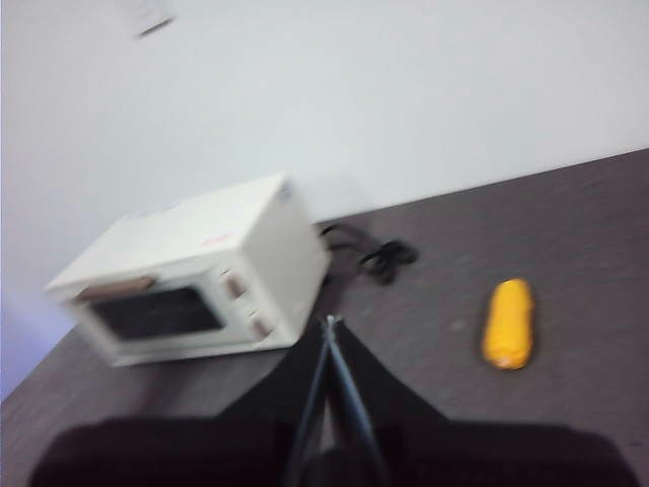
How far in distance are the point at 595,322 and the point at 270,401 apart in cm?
53.1

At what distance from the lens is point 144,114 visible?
927 mm

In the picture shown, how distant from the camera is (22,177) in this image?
3.626 ft

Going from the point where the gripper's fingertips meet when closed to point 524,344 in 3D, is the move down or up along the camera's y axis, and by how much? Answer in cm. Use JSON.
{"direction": "down", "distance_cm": 8.4}

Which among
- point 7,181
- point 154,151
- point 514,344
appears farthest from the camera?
point 7,181

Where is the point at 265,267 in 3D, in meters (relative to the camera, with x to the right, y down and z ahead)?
(-0.088, 0.033, 0.595)

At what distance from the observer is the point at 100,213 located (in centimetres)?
113.5

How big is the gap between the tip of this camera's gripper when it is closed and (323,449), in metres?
0.399

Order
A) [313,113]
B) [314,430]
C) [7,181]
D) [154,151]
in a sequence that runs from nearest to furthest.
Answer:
[314,430], [313,113], [154,151], [7,181]

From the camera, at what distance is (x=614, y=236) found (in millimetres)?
611

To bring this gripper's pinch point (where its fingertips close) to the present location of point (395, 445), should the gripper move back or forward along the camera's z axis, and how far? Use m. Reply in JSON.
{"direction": "back", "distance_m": 0.072}

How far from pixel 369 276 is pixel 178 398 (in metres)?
0.344

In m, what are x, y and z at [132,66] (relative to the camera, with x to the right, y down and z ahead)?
(-0.382, -0.335, 0.876)

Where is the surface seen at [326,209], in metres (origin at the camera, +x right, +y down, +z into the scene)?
(-0.015, -0.069, 0.973)

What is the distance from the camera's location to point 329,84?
0.816 metres

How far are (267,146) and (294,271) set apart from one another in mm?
350

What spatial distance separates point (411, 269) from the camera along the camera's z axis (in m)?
0.721

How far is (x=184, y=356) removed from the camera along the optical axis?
72.2 centimetres

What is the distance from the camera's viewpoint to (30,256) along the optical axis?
1278mm

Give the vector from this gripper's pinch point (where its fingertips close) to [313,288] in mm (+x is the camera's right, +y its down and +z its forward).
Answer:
(-29, 46, 571)

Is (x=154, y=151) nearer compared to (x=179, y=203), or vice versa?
(x=179, y=203)

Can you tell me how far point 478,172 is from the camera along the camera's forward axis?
0.846m

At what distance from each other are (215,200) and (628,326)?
0.574 m

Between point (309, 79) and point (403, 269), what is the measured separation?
37.8 centimetres

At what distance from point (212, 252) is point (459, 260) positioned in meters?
0.366

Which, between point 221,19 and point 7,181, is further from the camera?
point 7,181
